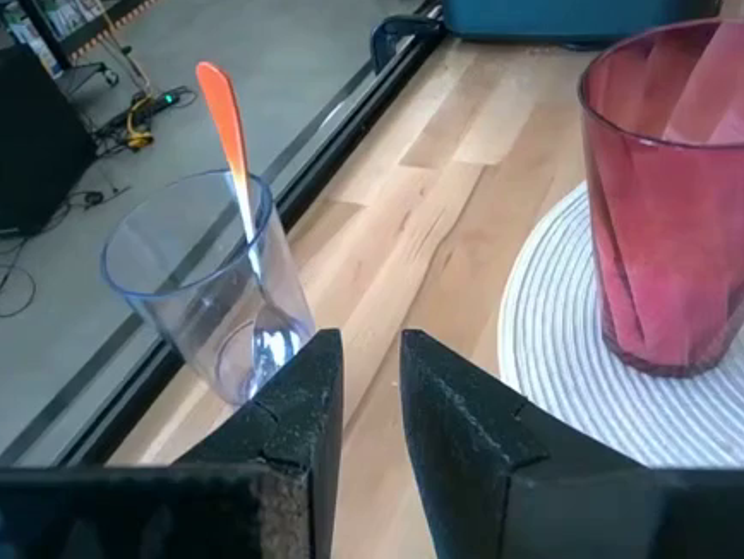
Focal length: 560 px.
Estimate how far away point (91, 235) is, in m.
2.169
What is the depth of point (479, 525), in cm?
6.6
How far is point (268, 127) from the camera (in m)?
2.414
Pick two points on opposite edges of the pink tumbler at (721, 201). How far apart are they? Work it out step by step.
Actual size ≈ 15.9 cm
Opposite edges: (721, 21), (721, 359)
Apparent size = 359 - 21 = 338 px
